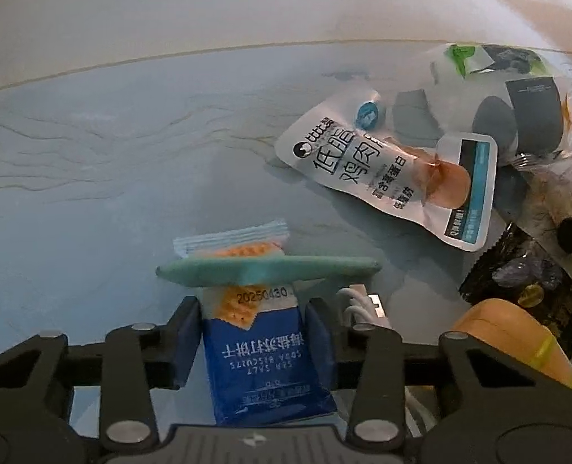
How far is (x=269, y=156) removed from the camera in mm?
227

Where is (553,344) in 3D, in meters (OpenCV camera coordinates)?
(0.100, 0.043, 0.131)

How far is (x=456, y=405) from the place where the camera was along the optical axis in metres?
0.07

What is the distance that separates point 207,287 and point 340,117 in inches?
5.01

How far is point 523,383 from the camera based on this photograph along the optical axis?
0.240 feet

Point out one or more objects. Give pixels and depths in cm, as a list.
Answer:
- blue biscuit packet (266,366): 13.9 cm

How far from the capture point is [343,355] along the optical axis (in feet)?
0.33

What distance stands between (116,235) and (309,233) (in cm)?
9.3

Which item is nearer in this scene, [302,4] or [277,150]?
[277,150]

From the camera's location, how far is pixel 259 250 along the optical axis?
16.3 centimetres

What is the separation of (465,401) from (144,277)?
14.8 centimetres

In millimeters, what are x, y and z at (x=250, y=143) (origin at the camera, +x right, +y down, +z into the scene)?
(-20, -49, 231)

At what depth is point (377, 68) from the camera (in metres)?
0.28

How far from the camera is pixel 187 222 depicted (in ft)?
0.65

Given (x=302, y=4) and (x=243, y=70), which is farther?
(x=302, y=4)

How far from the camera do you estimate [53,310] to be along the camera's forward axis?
0.546ft

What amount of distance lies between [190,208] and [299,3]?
23.2cm

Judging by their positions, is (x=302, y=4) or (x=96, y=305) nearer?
(x=96, y=305)
